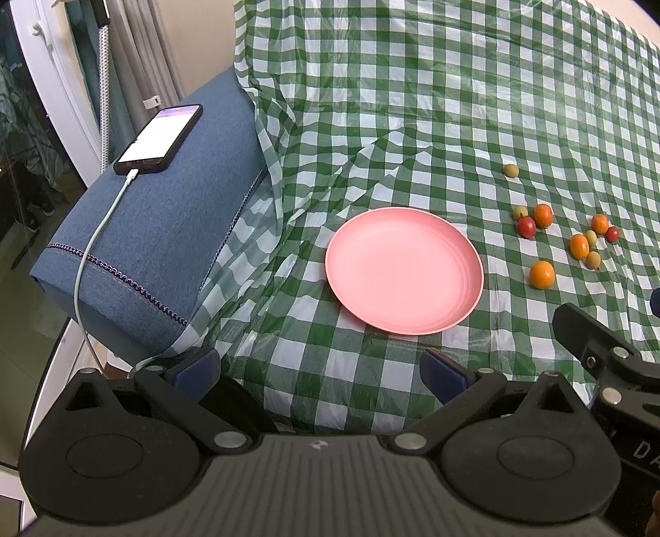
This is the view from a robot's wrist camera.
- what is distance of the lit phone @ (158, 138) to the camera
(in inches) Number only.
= 12.7
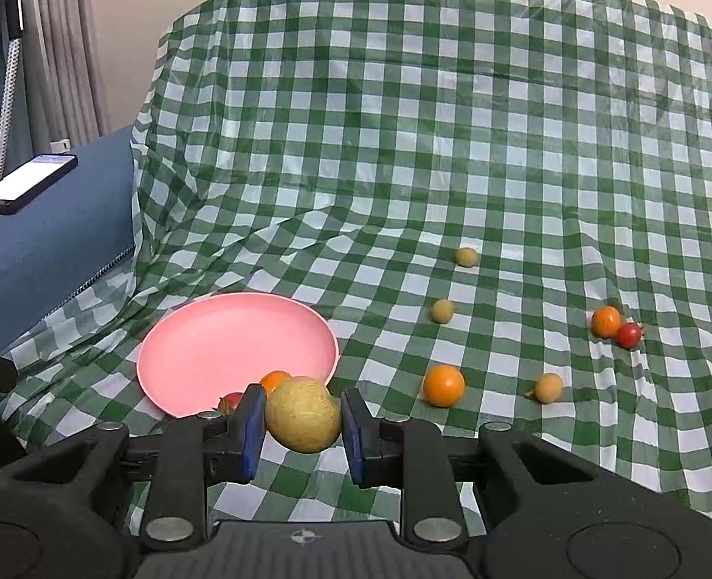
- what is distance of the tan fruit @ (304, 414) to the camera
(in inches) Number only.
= 4.9
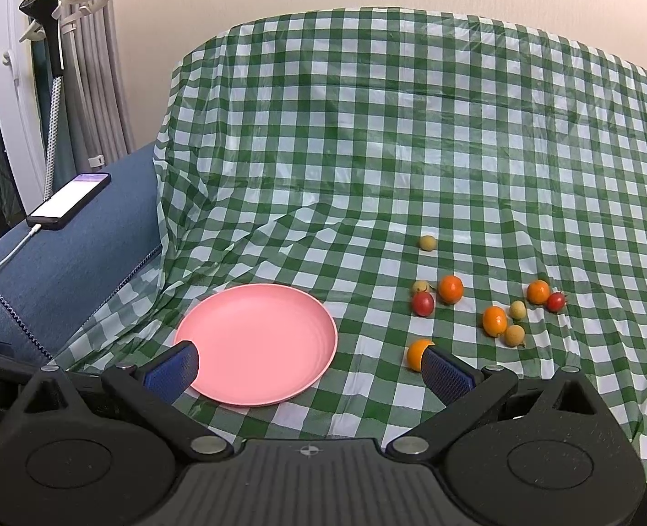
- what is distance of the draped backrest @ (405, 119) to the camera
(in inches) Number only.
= 25.8
